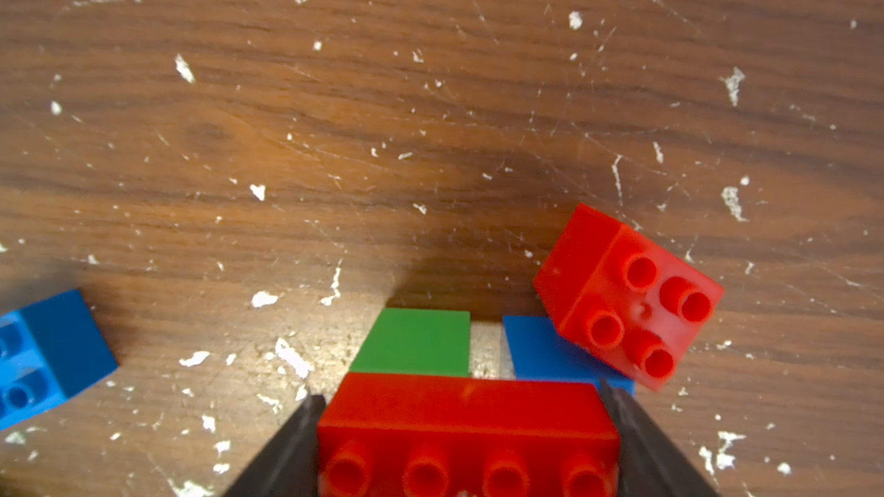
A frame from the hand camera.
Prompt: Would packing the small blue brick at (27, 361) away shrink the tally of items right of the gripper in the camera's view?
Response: no

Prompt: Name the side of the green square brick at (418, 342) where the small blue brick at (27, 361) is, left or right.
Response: left

